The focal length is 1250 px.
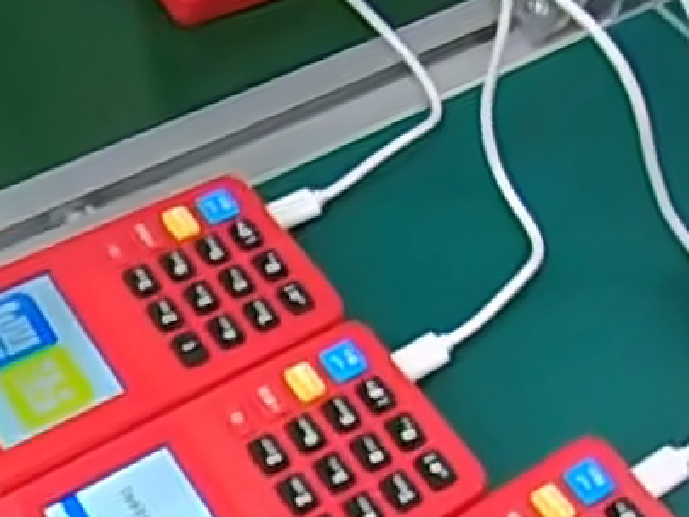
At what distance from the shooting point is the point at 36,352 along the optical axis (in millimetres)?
367

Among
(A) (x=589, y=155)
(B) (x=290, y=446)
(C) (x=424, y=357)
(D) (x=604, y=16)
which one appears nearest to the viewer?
(B) (x=290, y=446)

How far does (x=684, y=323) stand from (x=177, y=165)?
0.184 metres

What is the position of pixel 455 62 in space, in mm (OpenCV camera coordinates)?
(42, -75, 472)

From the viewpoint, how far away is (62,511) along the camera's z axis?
0.337 m

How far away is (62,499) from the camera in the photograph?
34.0cm

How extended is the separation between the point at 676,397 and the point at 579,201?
77 mm

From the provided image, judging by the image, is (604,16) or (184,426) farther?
(604,16)

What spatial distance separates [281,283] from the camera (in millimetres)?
390

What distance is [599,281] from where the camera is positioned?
0.422 metres

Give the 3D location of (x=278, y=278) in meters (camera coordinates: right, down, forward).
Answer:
(-0.021, 0.006, 0.391)

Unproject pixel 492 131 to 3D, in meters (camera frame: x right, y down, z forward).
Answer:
(0.051, -0.044, 0.431)

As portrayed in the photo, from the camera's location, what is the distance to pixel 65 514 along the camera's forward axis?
337 millimetres

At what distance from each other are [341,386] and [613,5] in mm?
223

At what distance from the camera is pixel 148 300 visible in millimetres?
380

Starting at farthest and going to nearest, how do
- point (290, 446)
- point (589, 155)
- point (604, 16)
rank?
point (604, 16)
point (589, 155)
point (290, 446)

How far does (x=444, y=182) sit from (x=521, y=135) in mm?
34

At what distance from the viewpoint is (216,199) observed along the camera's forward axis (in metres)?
0.406

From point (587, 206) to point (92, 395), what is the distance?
0.180 meters

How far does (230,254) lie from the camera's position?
39.4cm

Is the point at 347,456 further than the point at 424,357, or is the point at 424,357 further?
the point at 424,357

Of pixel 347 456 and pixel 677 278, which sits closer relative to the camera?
pixel 347 456

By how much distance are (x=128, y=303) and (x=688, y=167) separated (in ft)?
0.673
